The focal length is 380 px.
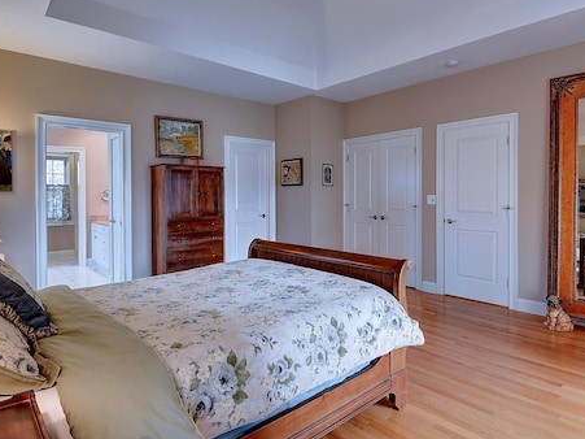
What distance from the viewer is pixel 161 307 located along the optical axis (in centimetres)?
193

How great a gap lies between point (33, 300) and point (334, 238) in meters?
4.29

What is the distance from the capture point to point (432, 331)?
329 cm

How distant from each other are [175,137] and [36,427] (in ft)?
14.1

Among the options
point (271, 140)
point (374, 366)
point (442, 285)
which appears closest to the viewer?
point (374, 366)

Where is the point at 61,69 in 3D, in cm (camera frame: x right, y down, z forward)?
(-235, -155, 414)

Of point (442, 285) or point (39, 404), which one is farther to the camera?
point (442, 285)

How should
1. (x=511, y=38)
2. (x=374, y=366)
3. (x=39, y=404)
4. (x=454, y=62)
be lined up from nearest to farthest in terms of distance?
1. (x=39, y=404)
2. (x=374, y=366)
3. (x=511, y=38)
4. (x=454, y=62)

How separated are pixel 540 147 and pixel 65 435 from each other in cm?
405

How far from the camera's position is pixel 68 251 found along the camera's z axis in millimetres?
7808

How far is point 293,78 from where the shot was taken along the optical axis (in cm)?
461

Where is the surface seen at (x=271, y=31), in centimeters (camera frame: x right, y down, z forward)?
(-21, -201, 403)

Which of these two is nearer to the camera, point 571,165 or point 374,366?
point 374,366

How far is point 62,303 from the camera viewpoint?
1.91 meters

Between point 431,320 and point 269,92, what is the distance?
135 inches

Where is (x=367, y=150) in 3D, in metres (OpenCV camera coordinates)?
(1.08, -0.99, 5.26)

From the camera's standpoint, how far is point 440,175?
14.4 ft

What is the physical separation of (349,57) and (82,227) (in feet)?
17.9

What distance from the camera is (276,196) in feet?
19.1

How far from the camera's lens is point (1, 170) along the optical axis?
153 inches

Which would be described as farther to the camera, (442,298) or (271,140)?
(271,140)

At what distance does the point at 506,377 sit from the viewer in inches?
95.5

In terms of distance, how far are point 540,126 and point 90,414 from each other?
13.3 feet
